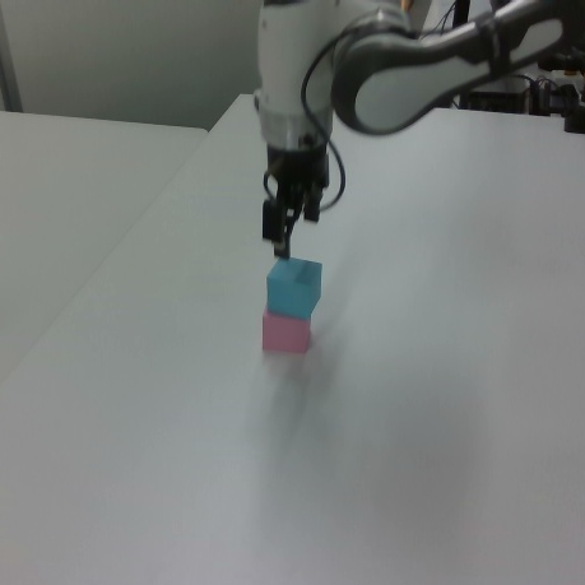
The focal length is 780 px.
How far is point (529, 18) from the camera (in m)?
0.748
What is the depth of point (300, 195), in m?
0.999
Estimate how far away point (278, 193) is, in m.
0.989
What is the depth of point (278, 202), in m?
0.970
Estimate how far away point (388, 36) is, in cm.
79.8
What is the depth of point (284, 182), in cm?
97.6
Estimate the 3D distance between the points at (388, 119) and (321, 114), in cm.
12.4
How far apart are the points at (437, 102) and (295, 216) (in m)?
0.253
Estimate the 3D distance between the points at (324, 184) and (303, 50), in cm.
26.0
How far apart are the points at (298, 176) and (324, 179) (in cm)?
11.4
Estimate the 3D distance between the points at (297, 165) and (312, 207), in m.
0.143
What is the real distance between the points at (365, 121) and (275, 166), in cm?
18.1
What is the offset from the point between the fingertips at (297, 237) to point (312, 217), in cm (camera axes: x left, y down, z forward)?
-2.4, -3.1, 2.1
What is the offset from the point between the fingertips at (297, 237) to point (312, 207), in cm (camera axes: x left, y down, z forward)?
-2.3, -4.3, 0.9
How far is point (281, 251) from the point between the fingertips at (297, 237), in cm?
5.9
